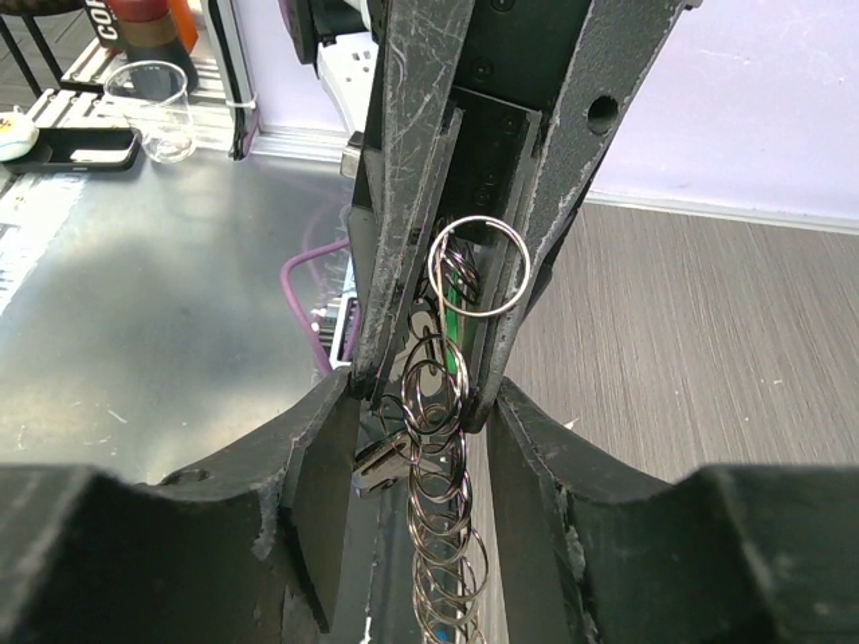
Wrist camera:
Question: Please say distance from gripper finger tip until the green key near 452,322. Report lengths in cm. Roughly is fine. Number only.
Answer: 3

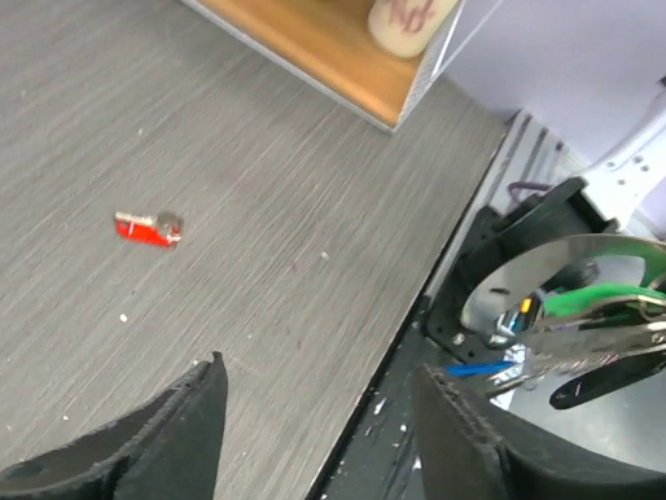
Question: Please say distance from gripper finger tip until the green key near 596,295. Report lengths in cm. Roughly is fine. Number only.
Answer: 30

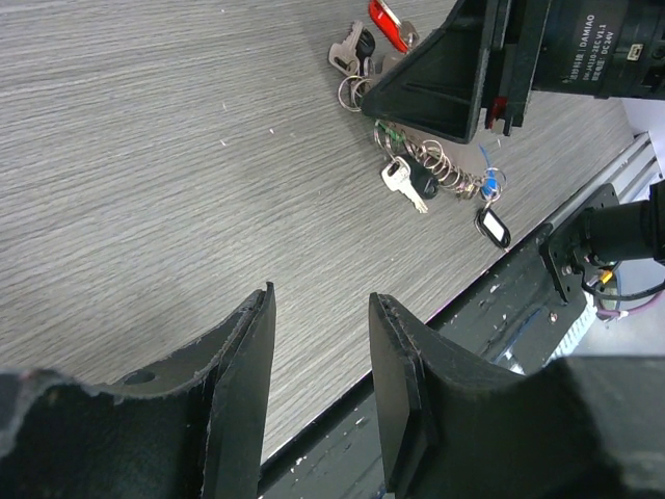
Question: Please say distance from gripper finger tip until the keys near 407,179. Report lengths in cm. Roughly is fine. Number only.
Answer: 20

